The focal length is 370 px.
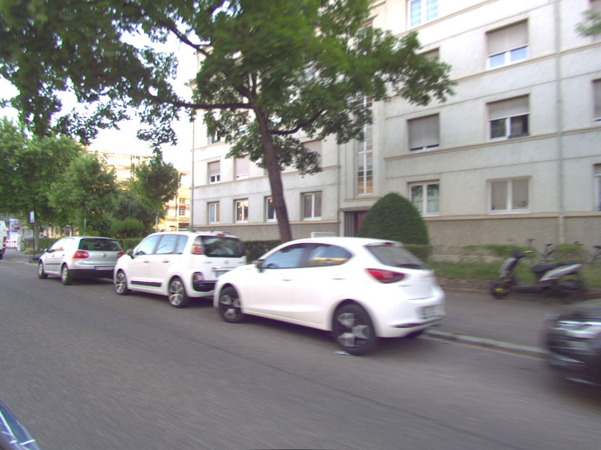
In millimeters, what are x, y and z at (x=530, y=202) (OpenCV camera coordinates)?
(9225, -893, 15189)

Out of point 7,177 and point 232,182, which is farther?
point 7,177

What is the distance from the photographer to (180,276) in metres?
7.61

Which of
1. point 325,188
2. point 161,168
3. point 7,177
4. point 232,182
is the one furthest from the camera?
point 7,177

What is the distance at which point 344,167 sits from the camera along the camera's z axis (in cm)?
2075

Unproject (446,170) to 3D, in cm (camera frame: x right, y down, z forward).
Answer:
(659, -238, 1705)

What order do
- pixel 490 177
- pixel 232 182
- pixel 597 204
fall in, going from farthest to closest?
pixel 232 182, pixel 490 177, pixel 597 204

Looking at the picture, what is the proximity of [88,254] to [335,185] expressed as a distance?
13266 millimetres

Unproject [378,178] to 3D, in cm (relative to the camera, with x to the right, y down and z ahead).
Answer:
(403, -235, 1946)

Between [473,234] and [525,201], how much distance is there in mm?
2372

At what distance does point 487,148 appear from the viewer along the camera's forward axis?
16.0m

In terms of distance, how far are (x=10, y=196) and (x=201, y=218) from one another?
50.7 ft

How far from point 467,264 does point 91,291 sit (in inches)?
396

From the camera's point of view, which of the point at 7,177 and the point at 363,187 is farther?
the point at 7,177

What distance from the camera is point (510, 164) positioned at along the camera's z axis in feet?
50.5

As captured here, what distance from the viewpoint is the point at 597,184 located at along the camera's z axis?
13.8 metres

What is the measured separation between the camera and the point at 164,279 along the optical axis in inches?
316

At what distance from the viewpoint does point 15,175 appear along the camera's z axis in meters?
29.1

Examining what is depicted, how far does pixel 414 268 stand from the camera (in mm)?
4825

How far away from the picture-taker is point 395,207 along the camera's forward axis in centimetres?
1315

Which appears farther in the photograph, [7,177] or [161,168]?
[7,177]

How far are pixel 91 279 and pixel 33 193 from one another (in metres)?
24.0

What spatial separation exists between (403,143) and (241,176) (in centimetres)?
1223
